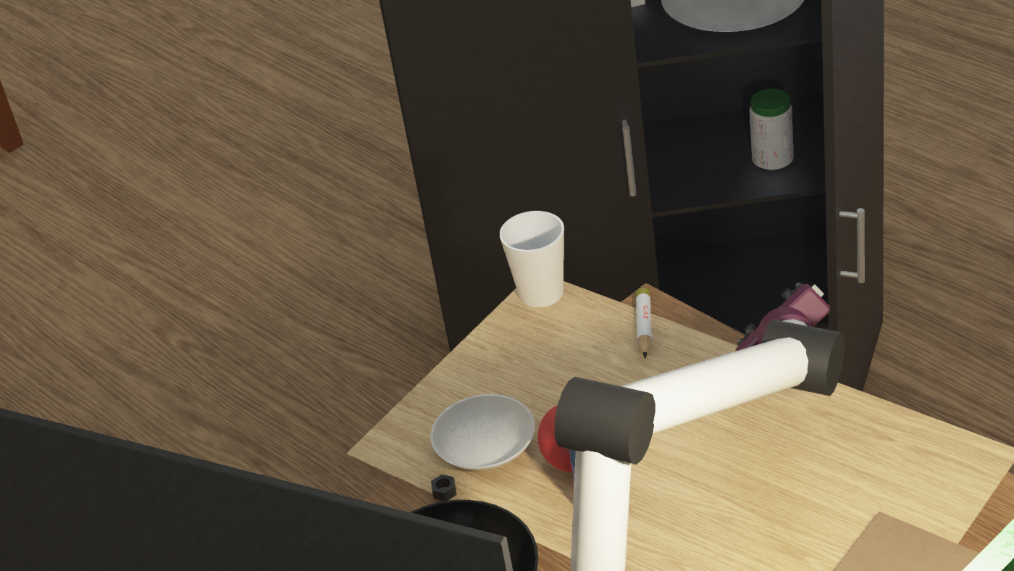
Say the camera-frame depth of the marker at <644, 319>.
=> 2.15 m
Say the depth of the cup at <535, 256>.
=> 2.15 m
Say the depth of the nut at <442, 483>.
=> 2.00 m
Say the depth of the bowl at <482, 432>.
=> 2.06 m
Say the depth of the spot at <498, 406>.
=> 2.07 m
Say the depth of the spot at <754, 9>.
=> 2.89 m
